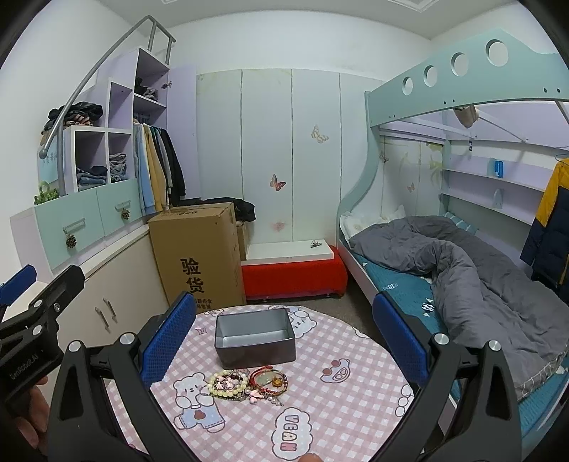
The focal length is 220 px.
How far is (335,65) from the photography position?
1.375m

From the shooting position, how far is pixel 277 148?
5.177ft

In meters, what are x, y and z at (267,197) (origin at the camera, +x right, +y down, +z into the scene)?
(-0.130, -0.262, 1.696)

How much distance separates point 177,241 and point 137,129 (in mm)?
723

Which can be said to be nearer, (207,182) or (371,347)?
(371,347)

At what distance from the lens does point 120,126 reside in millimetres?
901

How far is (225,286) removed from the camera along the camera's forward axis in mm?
1142

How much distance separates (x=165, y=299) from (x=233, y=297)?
0.427m

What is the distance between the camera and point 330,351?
381 millimetres

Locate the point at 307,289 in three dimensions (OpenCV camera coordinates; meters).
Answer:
(0.169, 0.422, 1.566)

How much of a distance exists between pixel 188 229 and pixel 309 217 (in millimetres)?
1021

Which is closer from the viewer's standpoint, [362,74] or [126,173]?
[126,173]

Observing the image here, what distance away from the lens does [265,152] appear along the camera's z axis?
1585 mm

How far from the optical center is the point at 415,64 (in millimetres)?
1350

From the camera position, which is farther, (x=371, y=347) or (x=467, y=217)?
(x=467, y=217)

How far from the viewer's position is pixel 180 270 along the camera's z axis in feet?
3.550

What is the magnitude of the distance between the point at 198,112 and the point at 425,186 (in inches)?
81.04
